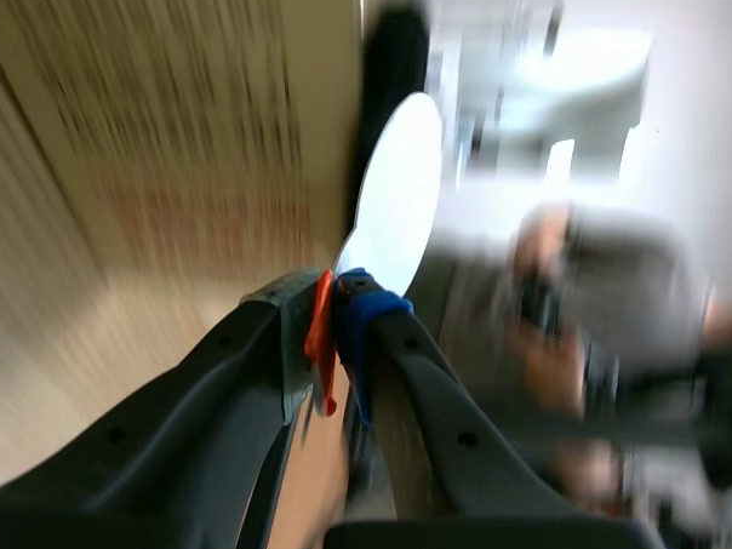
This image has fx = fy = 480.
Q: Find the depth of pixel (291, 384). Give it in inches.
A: Its depth is about 3.9 inches.
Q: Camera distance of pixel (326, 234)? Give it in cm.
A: Around 14.7 centimeters.
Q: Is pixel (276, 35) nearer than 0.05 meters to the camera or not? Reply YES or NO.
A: NO.
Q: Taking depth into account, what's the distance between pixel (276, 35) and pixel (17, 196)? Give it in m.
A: Roughly 0.094 meters in a straight line.
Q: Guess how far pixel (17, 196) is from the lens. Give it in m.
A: Pixel (17, 196) sits about 0.141 meters away.
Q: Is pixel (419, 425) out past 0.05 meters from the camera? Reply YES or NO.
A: YES.
